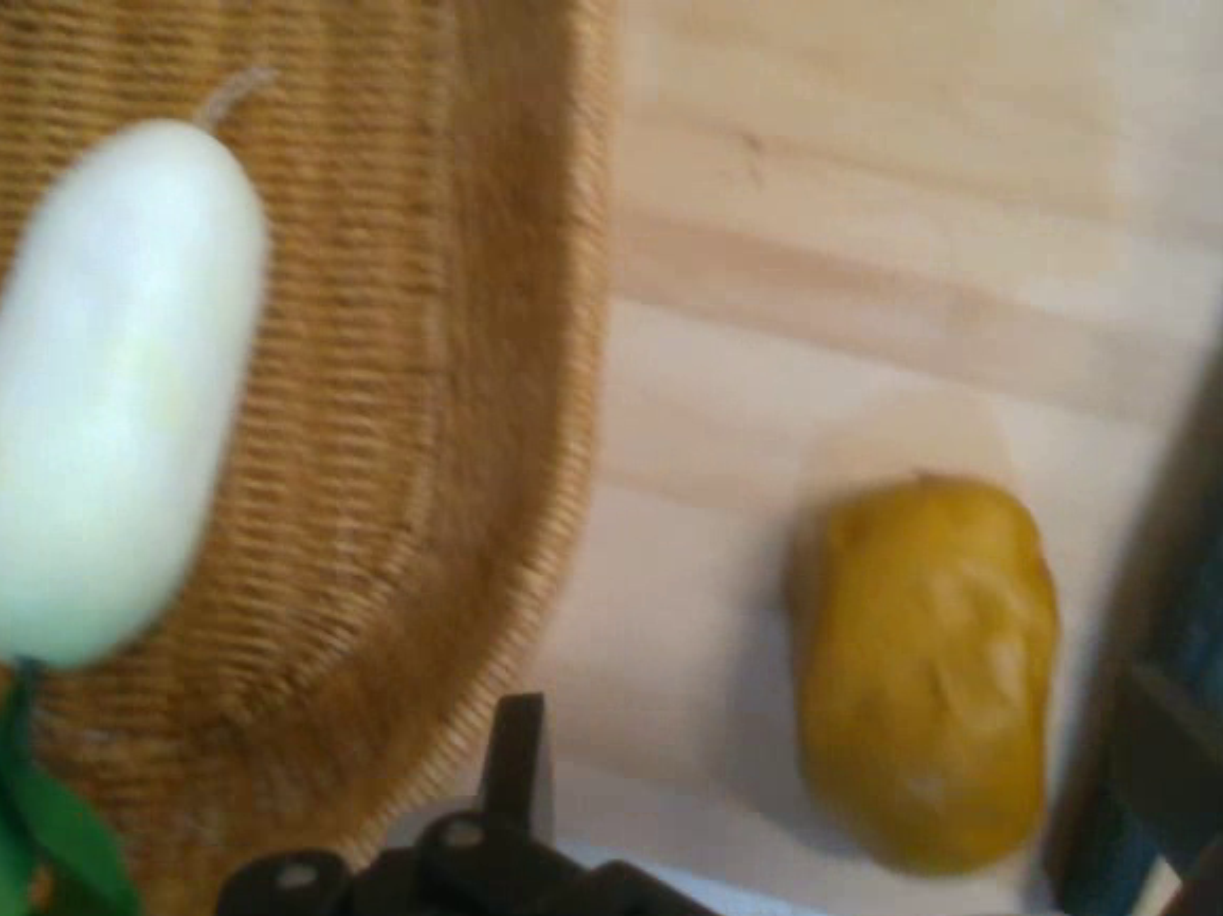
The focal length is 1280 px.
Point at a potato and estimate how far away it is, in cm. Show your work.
Position in the image: (925, 665)
Edges: (914, 477), (942, 874)
Apparent size = sqrt((942 - 914)^2 + (874 - 477)^2) = 398 px
True size ≈ 8.8 cm
Distance from the camera = focal length * true size / apparent size = 1280 * 8.8 / 398 = 28.3 cm
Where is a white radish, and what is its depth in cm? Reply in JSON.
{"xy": [102, 394], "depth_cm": 27.4}
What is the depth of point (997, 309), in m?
0.326
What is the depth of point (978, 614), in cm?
27.4
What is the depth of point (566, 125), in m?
0.268
